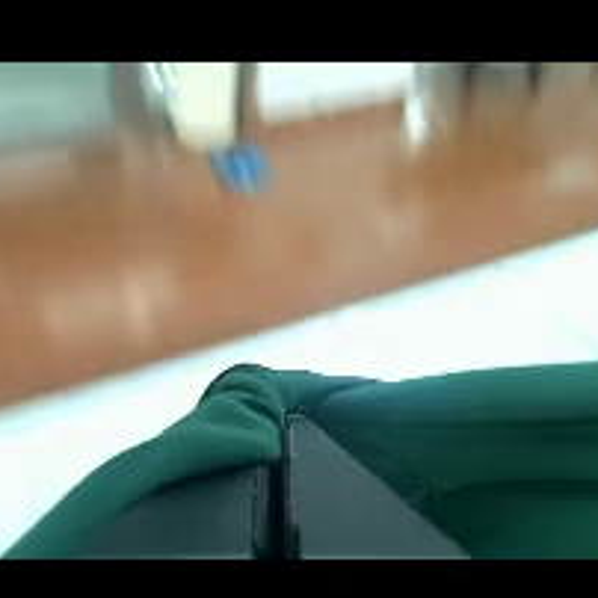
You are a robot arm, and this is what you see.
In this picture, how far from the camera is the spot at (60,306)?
~94.7 cm
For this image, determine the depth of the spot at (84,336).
~91.6 cm
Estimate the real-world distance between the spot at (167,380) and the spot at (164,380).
~0.4 cm
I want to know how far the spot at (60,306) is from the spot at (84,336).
~6.4 cm
